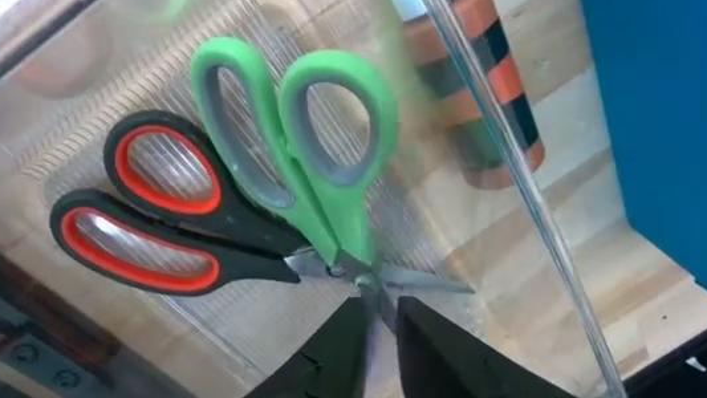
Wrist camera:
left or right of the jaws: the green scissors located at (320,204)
The green scissors located at (320,204)? left.

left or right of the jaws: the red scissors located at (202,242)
The red scissors located at (202,242)? left.

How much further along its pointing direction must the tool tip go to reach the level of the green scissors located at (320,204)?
I'd say 6.6 centimetres.

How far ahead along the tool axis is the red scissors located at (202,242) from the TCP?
Around 7.2 centimetres forward.

